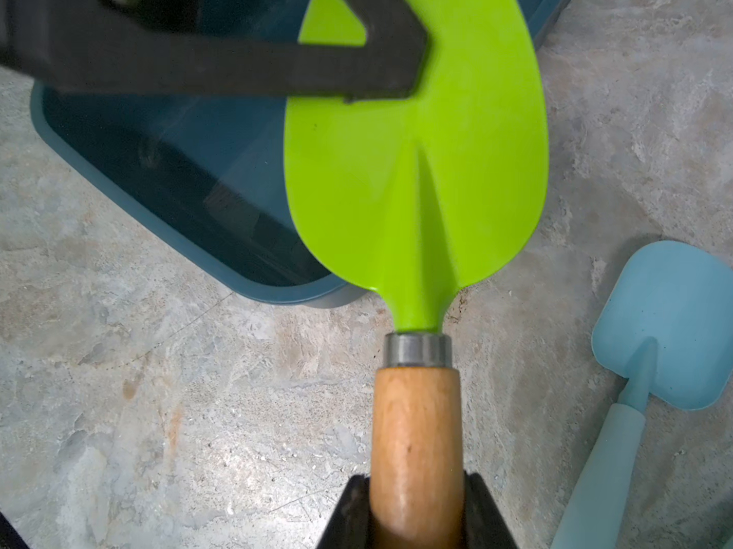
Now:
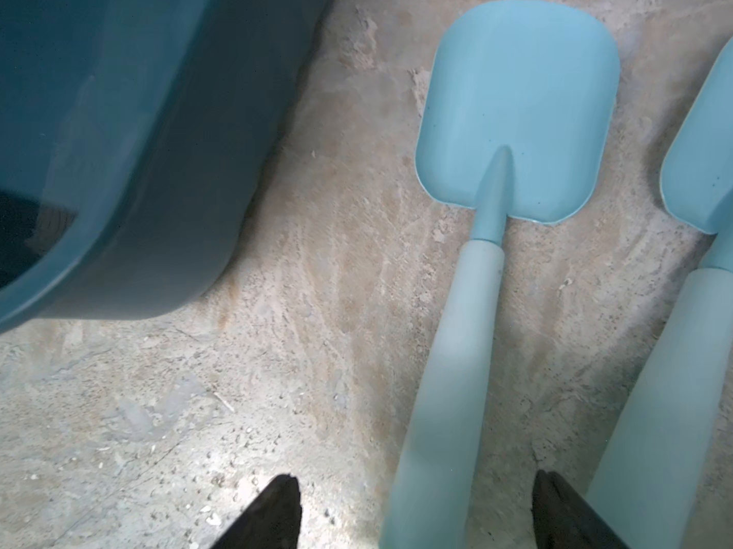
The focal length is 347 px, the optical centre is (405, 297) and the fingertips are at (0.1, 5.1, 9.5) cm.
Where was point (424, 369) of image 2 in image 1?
[573, 484]
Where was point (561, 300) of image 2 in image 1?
[674, 463]
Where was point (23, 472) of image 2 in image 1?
[255, 452]
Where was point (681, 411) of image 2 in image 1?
out of view
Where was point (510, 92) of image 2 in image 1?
[666, 305]
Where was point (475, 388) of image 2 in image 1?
[615, 514]
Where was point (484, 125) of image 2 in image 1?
[642, 320]
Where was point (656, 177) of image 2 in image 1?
out of view
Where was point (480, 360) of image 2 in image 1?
[621, 496]
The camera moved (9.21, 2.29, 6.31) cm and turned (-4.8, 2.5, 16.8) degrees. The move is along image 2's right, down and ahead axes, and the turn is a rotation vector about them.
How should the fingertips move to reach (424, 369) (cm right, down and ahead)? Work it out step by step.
Match in image 1: (573, 484)
Lens distortion: small
Without the rotation = (573, 484) rotated by (4.8, -2.5, -16.8) degrees = (589, 394)
Parallax in x = 589 − 424 = 165 px
Pixels from centre = 589 − 405 = 184 px
Depth = (focal length × move right − pixels from centre × move ahead) / parallax = (347 × 9.21 − 184 × 6.31) / 165 = (3195.87 − 1161.04) / 165 = 2034.83 / 165 = 12.3 cm
Right of the camera ≈ 0.7 cm
Down from the camera ≈ 2.4 cm
From the fingertips = (right, down, depth) − fingertips = (0.7, 2.4, 12.3) − (0.1, 5.1, 9.5) = (0.6, -2.7, 2.8) cm
Between the fingers? no
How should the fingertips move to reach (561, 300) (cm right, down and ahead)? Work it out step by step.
Match in image 1: (674, 463)
Lens distortion: small
Without the rotation = (674, 463) rotated by (4.8, -2.5, -16.8) degrees = (674, 348)
Parallax in x = 674 − 561 = 113 px
Pixels from centre = 674 − 405 = 269 px
Depth = (focal length × move right − pixels from centre × move ahead) / parallax = (347 × 9.21 − 269 × 6.31) / 113 = (3195.87 − 1697.39) / 113 = 1498.48 / 113 = 13.3 cm
Right of the camera = (x − centre x) × depth / focal length = (561 − 405) × 13.3 / 347 = 6.0 cm
Down from the camera = (y − centre y) × depth / focal length = (300 − 297) × 13.3 / 347 = 0.1 cm
From the fingertips = (right, down, depth) − fingertips = (6.0, 0.1, 13.3) − (0.1, 5.1, 9.5) = (5.9, -5.0, 3.8) cm
Between the fingers? no
